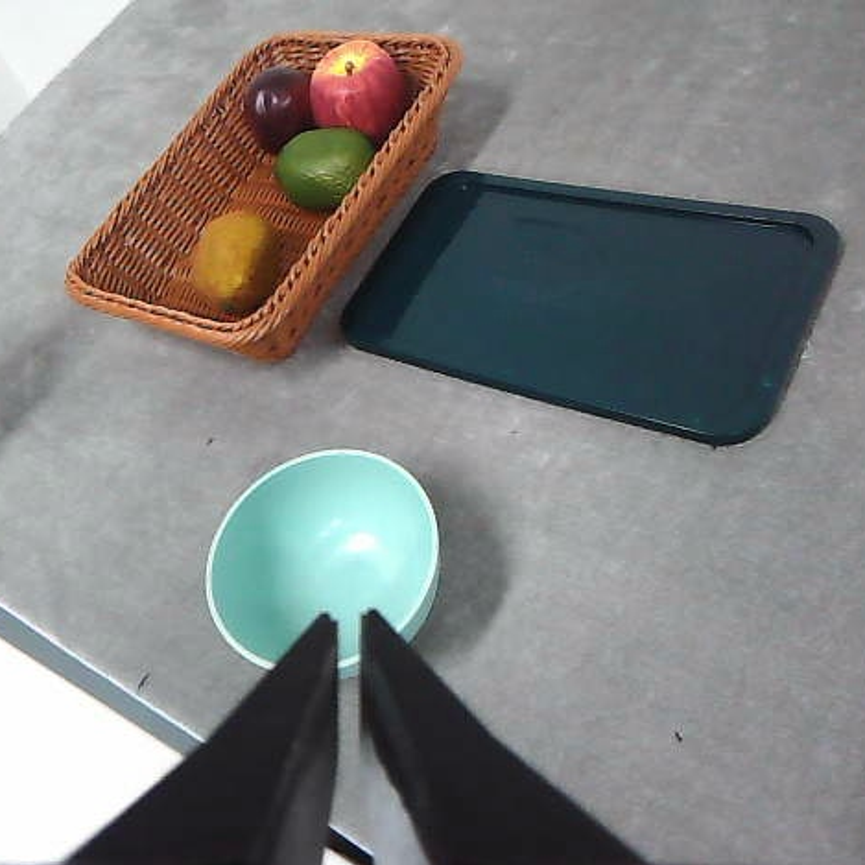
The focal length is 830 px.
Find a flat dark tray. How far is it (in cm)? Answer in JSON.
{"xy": [589, 294], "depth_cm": 50.3}
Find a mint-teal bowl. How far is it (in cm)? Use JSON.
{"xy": [321, 552], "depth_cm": 45.9}
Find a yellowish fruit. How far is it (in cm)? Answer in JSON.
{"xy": [235, 260], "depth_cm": 54.7}
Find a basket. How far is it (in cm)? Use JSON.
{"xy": [166, 203], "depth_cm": 63.0}
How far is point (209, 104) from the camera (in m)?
0.641
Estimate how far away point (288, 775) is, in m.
0.079
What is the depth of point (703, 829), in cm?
33.9
